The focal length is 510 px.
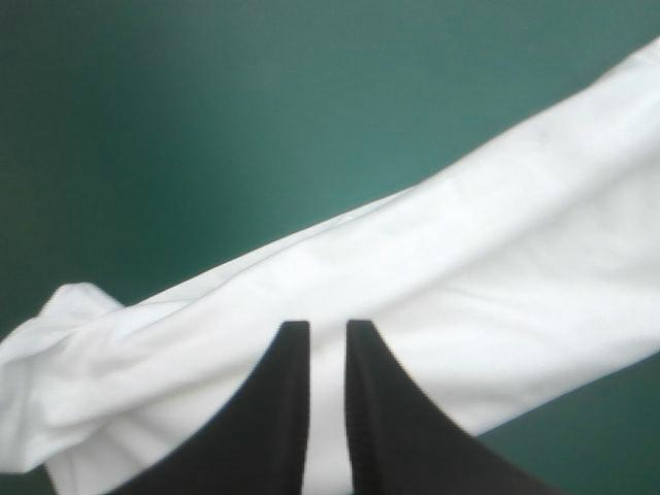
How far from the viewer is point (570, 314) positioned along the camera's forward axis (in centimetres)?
27.8

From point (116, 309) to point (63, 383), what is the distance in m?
0.044

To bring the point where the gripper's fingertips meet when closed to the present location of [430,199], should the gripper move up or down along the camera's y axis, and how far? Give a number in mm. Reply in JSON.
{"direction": "up", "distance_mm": 44}

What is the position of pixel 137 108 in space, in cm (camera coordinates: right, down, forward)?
(-11.8, -7.1, 32.1)

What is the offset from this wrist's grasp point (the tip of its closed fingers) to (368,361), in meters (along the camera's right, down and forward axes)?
(0.006, -0.006, -0.025)

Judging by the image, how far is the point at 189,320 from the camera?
281mm

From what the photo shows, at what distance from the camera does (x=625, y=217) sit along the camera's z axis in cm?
28.7

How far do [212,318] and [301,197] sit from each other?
87mm

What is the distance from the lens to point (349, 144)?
0.314 meters

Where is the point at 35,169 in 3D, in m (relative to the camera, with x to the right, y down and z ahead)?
(-0.178, -0.032, 0.316)

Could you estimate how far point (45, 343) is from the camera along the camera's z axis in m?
0.273

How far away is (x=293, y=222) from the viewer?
1.005ft

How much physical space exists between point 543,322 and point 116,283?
243 millimetres

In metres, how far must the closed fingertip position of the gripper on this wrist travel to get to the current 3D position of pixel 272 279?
0.171

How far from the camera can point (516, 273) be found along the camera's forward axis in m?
0.282

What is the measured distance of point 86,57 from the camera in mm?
327

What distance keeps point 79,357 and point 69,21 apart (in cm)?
21.2

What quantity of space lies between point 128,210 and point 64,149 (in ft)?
0.190

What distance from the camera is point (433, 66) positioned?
1.055ft

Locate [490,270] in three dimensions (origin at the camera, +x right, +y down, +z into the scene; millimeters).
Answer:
(91, 27, 282)

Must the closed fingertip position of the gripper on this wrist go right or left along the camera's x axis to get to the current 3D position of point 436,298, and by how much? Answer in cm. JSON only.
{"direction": "right", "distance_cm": 5.9}

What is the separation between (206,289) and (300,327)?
0.621 ft
